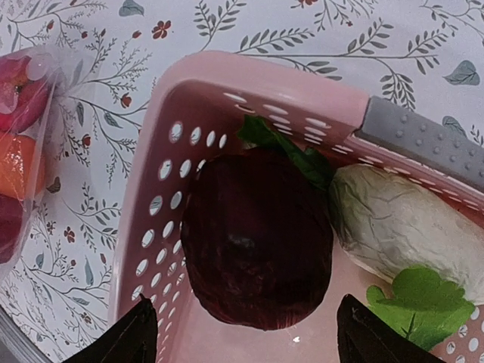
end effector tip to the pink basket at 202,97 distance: 3 inches
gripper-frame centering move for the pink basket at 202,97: left 1 inch and up 3 inches
